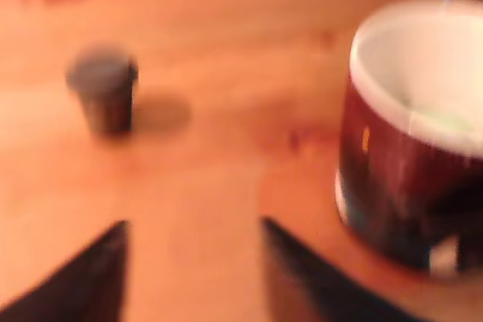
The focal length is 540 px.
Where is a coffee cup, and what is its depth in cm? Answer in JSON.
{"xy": [448, 147], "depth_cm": 17.1}
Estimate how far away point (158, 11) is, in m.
0.381
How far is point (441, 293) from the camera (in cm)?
21.7
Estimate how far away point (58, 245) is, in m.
0.240
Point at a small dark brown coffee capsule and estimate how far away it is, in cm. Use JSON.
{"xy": [102, 90], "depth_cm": 25.6}
